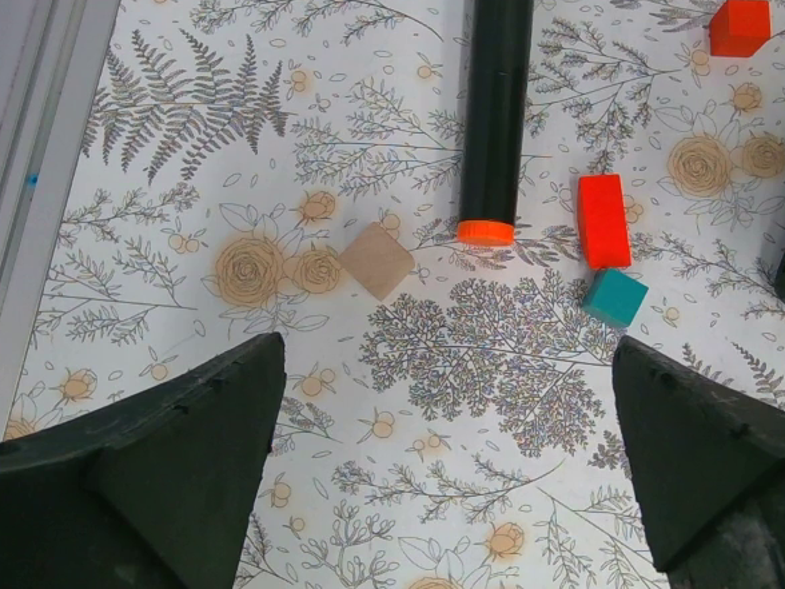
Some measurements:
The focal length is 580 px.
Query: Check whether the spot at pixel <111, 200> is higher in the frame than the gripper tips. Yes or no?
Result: Yes.
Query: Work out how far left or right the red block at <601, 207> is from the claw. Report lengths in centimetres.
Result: 8.8 centimetres to the right or so.
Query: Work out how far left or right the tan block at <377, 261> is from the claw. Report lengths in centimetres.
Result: 4.0 centimetres to the left or so.
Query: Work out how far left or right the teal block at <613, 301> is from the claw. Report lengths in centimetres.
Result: 9.0 centimetres to the right or so.
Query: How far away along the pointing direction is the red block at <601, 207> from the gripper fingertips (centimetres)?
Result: 16.1 centimetres or so.
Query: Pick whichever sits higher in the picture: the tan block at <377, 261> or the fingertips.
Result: In the picture, the tan block at <377, 261> appears higher than the fingertips.
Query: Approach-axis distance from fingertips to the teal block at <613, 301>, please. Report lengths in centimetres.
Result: The teal block at <613, 301> is 10.9 centimetres ahead.
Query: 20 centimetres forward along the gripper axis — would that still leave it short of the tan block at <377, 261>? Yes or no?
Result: No
